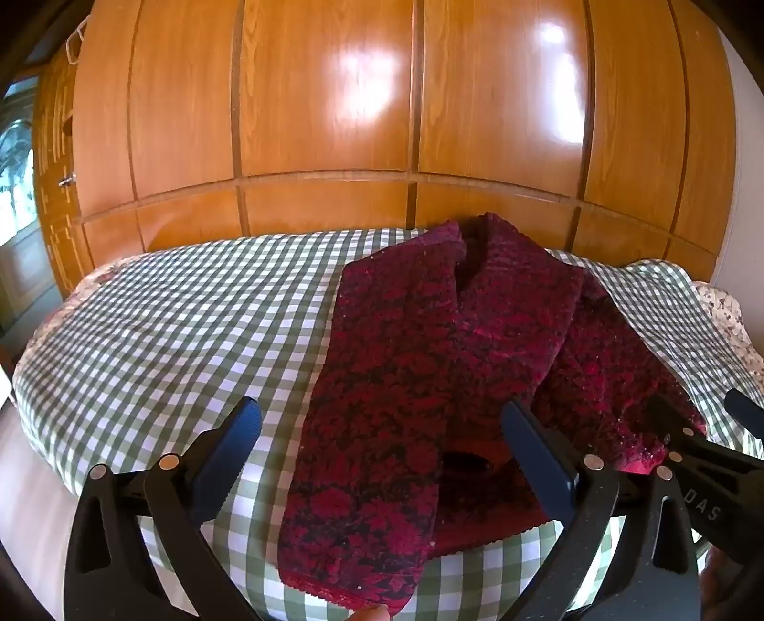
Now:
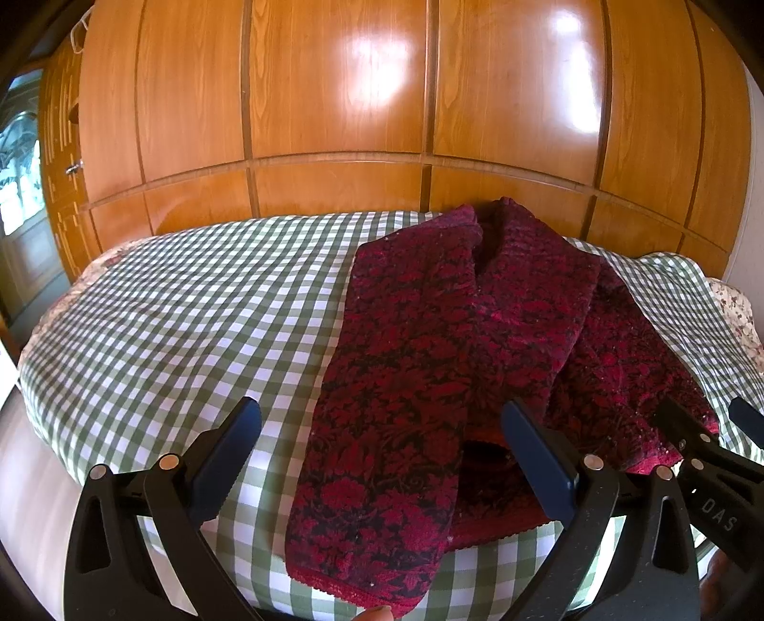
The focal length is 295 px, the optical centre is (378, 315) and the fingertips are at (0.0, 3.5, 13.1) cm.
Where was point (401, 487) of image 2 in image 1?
[385, 495]
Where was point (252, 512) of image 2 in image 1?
[246, 522]
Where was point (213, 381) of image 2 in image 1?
[206, 398]
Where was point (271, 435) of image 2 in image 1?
[263, 449]
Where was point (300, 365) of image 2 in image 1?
[289, 382]
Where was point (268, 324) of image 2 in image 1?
[258, 342]
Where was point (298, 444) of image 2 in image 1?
[288, 457]
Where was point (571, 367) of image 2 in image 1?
[553, 378]
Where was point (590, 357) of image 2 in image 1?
[572, 367]
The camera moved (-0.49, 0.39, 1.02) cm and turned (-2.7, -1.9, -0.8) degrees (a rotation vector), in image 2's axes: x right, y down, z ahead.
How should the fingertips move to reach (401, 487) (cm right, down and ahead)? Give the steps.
In image 1: (385, 495)
Lens distortion: too large to triangulate
Depth by eye ≈ 12.0 cm
Right of the camera ≈ 1.1 cm
Down from the camera ≈ 8.0 cm
From the fingertips = (right, down, depth) - fingertips = (1.1, 8.0, 12.0) - (0.0, 3.5, 13.1) = (1.1, 4.5, -1.1) cm
Between the fingers? no
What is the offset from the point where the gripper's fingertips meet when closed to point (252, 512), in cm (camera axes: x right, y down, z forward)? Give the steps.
In image 1: (246, 522)
Lens distortion: too large to triangulate
Depth by eye ≈ 15.2 cm
Right of the camera ≈ -8.5 cm
Down from the camera ≈ 13.3 cm
From the fingertips = (right, down, depth) - fingertips = (-8.5, 13.3, 15.2) - (0.0, 3.5, 13.1) = (-8.5, 9.8, 2.1) cm
Between the fingers? no
